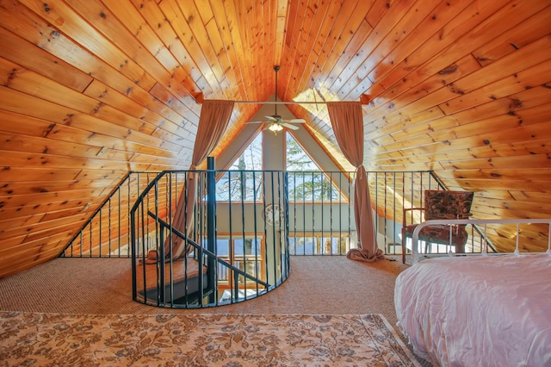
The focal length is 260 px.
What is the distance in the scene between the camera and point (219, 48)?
2.68 m

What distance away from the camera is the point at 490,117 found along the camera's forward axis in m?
2.09

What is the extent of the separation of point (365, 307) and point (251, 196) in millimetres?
5048

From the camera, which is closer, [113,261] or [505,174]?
[505,174]

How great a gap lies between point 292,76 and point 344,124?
165 centimetres

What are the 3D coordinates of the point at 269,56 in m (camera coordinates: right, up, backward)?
(-0.10, 1.90, -3.96)

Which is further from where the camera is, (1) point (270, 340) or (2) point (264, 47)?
(2) point (264, 47)

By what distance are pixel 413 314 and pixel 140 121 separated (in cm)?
275

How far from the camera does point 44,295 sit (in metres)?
2.57

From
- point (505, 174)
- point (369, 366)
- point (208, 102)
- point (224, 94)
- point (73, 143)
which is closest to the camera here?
point (369, 366)

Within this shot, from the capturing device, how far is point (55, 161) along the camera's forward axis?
7.09ft

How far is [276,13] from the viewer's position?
287 centimetres

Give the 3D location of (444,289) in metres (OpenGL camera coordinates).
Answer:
(0.89, -0.56, -1.39)

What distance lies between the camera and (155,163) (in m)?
3.99

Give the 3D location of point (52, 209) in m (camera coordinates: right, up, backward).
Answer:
(-2.34, -0.28, -2.78)

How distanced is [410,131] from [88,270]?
418 cm

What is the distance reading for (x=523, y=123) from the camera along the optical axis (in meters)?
1.92

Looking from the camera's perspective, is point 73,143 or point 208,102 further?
point 208,102

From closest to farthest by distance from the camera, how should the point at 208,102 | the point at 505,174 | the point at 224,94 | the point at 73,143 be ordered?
the point at 73,143
the point at 505,174
the point at 208,102
the point at 224,94

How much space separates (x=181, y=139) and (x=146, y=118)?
4.09 ft

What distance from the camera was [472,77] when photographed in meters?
1.87

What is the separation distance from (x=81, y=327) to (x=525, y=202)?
4091mm

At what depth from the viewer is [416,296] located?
5.10 ft
